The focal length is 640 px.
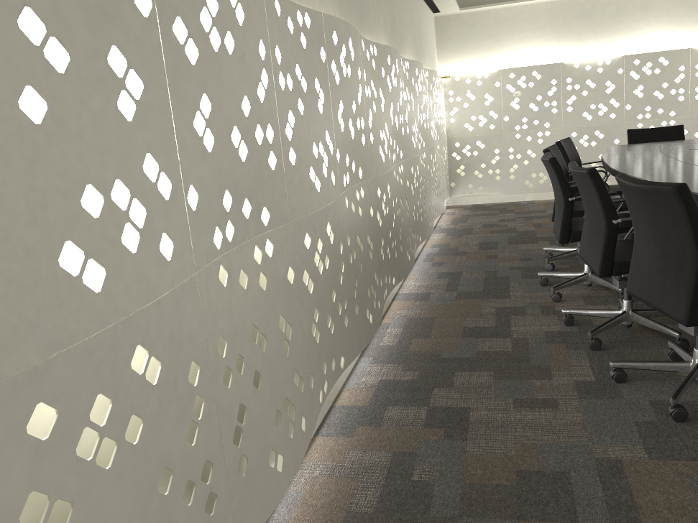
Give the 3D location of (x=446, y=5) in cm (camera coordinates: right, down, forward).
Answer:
(93, -245, 611)

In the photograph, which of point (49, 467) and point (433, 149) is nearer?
point (49, 467)

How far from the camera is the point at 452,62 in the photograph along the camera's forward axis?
22.5 ft

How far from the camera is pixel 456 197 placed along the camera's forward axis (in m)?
7.17

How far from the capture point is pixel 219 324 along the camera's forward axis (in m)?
1.38

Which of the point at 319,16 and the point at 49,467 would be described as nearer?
the point at 49,467

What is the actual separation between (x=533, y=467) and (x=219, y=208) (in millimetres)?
1170

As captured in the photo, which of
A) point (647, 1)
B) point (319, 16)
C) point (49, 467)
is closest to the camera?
point (49, 467)

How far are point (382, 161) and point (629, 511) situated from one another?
1987mm

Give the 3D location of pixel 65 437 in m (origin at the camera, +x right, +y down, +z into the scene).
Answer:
(-0.39, 0.24, 0.87)

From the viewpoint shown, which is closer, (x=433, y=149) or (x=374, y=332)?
(x=374, y=332)

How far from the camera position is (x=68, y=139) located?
2.99 feet

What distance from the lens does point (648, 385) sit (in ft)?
7.52

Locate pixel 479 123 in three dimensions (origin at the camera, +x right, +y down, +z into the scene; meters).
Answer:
(1.42, -1.49, 6.93)

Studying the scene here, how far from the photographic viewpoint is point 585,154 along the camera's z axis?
6624 mm

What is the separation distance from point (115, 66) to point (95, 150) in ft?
0.82

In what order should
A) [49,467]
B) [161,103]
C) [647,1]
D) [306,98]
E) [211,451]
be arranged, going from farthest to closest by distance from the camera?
[647,1], [306,98], [211,451], [161,103], [49,467]

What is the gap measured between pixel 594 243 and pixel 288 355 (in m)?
1.53

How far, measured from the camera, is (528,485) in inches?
69.2

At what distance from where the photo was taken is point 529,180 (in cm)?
680

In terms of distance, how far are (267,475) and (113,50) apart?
102cm

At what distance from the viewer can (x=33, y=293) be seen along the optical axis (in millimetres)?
819

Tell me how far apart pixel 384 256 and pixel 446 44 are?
436 cm
